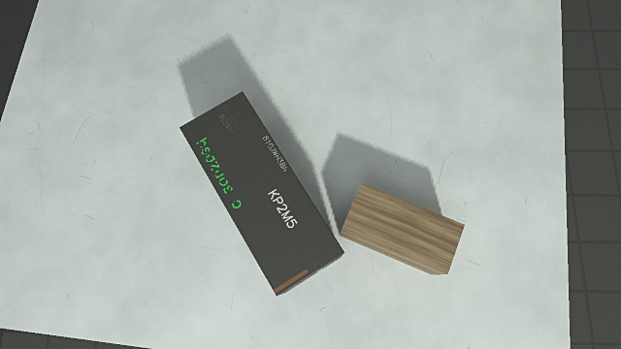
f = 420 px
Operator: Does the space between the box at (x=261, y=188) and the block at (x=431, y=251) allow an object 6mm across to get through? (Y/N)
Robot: Y
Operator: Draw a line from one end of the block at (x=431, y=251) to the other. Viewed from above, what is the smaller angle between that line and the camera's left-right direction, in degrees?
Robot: 23
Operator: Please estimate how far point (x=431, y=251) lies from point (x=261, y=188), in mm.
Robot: 121
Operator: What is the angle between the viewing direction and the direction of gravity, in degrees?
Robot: 14
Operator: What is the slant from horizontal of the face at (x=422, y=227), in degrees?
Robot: 0
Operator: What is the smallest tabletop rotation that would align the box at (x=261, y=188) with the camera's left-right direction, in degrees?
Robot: 58
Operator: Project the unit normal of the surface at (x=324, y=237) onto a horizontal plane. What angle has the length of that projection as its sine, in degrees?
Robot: 0
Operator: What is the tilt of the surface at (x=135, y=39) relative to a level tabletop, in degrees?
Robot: 0
